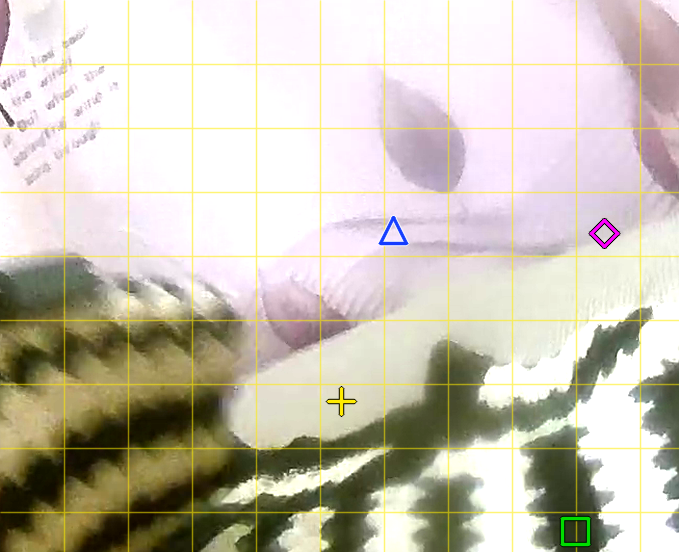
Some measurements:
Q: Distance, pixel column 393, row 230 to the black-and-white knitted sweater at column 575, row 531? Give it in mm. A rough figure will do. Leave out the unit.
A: 341
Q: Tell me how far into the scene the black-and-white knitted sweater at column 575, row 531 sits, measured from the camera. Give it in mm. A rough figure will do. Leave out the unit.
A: 188
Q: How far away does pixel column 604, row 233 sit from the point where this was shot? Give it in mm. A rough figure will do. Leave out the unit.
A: 455
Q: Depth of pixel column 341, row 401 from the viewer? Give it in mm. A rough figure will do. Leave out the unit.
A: 448
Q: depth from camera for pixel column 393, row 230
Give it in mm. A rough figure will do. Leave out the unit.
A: 514
